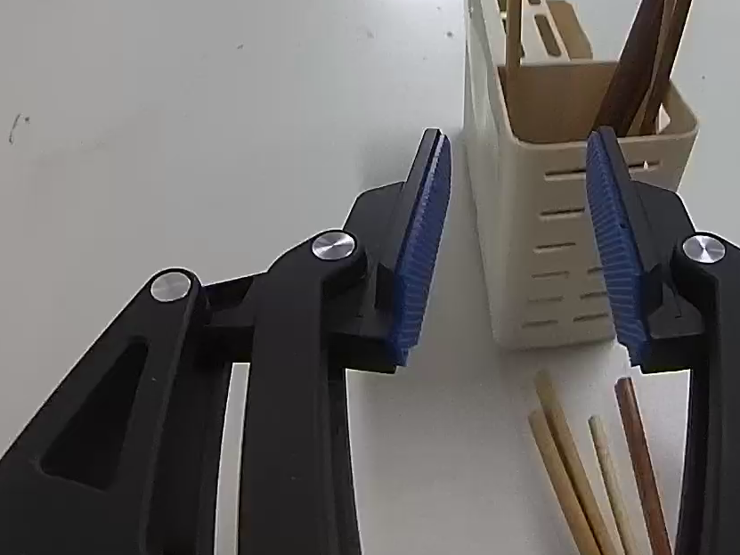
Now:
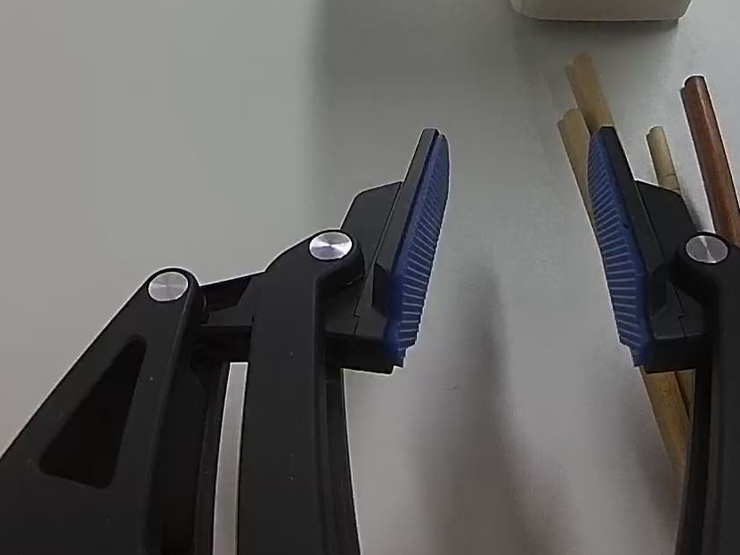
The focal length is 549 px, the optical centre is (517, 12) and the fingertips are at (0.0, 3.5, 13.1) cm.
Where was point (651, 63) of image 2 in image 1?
[595, 367]
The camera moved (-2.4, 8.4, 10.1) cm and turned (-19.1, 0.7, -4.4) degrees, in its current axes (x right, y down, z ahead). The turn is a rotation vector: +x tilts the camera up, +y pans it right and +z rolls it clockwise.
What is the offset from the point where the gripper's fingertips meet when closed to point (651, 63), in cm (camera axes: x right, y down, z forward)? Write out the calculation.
In image 1: (595, 367)
Lens distortion: noticeable, but triangulation still works here
Without the rotation = (595, 367) rotated by (19.1, -0.7, 4.4) degrees = (561, 150)
Shift in x = 561 - 651 = -90 px
Pixels from centre = 561 - 517 = 44 px
Depth = (focal length * move right - pixels from centre * move ahead) / shift = (549 * (-2.4) - 44 * 10.1) / (-90) = (-1317.6 - 444.4) / (-90) = -1762 / (-90) = 19.6 cm
Right of the camera = (x - centre x) * depth / focal length = (651 - 517) * 19.6 / 549 = 4.8 cm
Down from the camera = (y - centre y) * depth / focal length = (63 - 12) * 19.6 / 549 = 1.8 cm
Offset = (right, down, depth) - fingertips = (4.8, 1.8, 19.6) - (0.0, 3.5, 13.1) = (4.8, -1.7, 6.5) cm
Between the fingers? no
